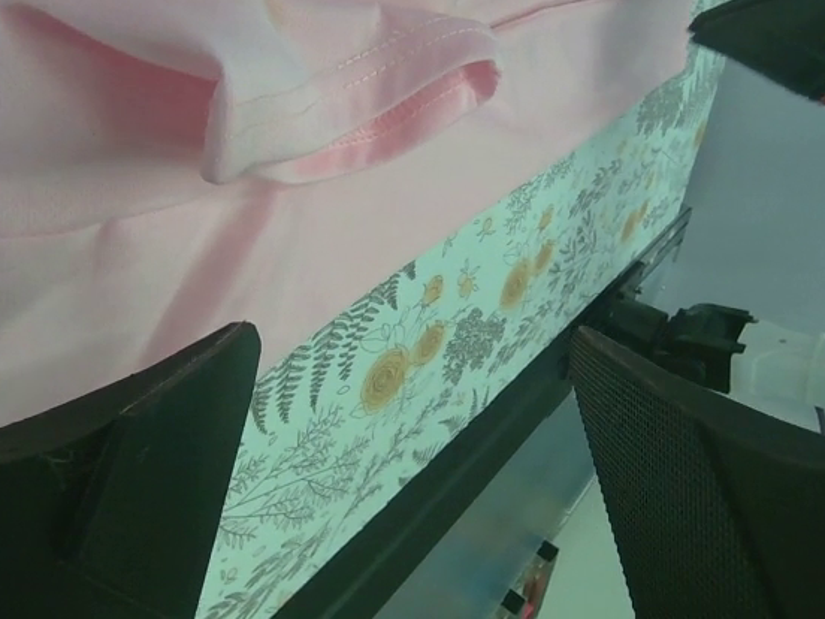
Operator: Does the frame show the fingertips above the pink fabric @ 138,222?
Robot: no
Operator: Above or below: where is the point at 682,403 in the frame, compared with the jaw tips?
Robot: below
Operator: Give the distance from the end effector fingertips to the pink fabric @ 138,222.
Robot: 0.091m
